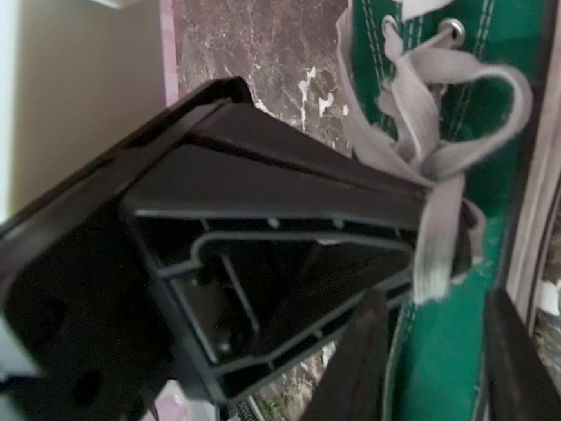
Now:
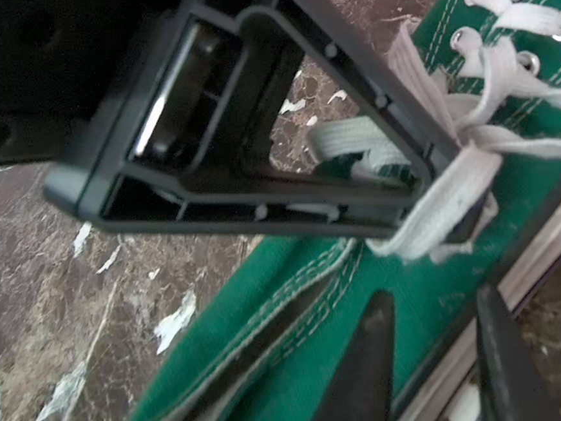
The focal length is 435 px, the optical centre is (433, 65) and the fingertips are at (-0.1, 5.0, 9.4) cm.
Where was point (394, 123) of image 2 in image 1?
[359, 228]
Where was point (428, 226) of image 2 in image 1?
[431, 267]
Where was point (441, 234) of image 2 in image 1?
[447, 272]
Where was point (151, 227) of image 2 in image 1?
[262, 383]
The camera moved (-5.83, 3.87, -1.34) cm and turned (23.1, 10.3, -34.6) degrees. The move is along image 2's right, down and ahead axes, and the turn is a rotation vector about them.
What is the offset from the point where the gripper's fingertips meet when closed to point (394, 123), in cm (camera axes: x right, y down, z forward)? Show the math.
Same point in image 1: (359, 228)
Lens distortion: small
Corrected for the turn = (359, 228) rotated by (-23.1, -10.3, 34.6) degrees = (75, 356)
Parallax in x = 75 - 394 = -319 px
Pixels from centre = 75 - 433 = -358 px
Depth = (focal length * move right - pixels from centre * move ahead) / parallax = (435 * (-5.83) - (-358) * (-1.34)) / (-319) = (-2536.05 - 479.72) / (-319) = -3015.77 / (-319) = 9.5 cm
Right of the camera = (x - centre x) * depth / focal length = (394 - 433) * 9.5 / 435 = -0.9 cm
Down from the camera = (y - centre y) * depth / focal length = (123 - 65) * 9.5 / 435 = 1.3 cm
Offset = (right, down, depth) - fingertips = (-0.9, 1.3, 9.5) - (-0.1, 5.0, 9.4) = (-0.8, -3.7, 0.1) cm
Between the fingers? no
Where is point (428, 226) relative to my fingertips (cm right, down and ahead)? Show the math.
Same point in image 1: (431, 267)
Lens distortion: small
Corrected for the turn = (431, 267) rotated by (-23.1, -10.3, 34.6) degrees = (114, 468)
Parallax in x = 114 - 428 = -314 px
Pixels from centre = 114 - 433 = -319 px
Depth = (focal length * move right - pixels from centre * move ahead) / parallax = (435 * (-5.83) - (-319) * (-1.34)) / (-314) = (-2536.05 - 427.46) / (-314) = -2963.51 / (-314) = 9.4 cm
Right of the camera ≈ -0.1 cm
Down from the camera ≈ 3.3 cm
Offset = (right, down, depth) - fingertips = (-0.1, 3.3, 9.4) - (-0.1, 5.0, 9.4) = (0.0, -1.7, 0.0) cm
Between the fingers? maybe
